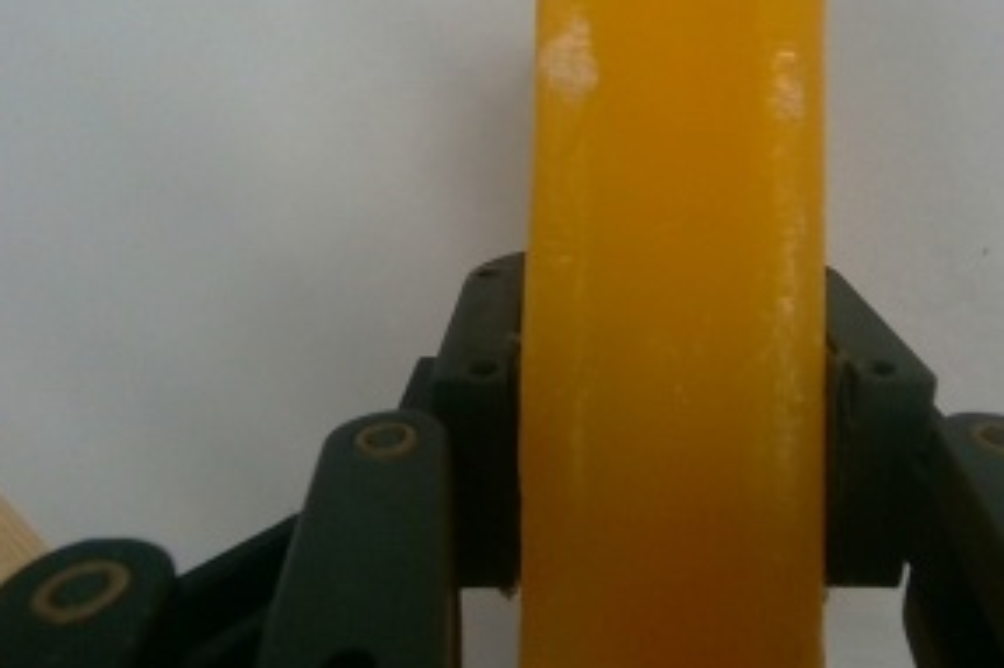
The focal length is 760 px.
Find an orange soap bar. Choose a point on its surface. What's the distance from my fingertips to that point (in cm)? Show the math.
Where the fingertips would meet: at (642, 330), depth ≈ 11.2 cm
Orange soap bar: at (673, 313), depth ≈ 7.3 cm
Forward = object depth − fingertip depth = 7.3 − 11.2 = -3.9 cm
Right of the fingertips ≈ 0.0 cm
Down from the fingertips ≈ -0.5 cm
Distance = √(forward² + right² + down²) = √((-3.9)² + 0.0² + (-0.5)²) = 3.9 cm
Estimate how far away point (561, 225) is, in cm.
7.4
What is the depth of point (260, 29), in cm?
14.0
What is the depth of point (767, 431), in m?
0.07
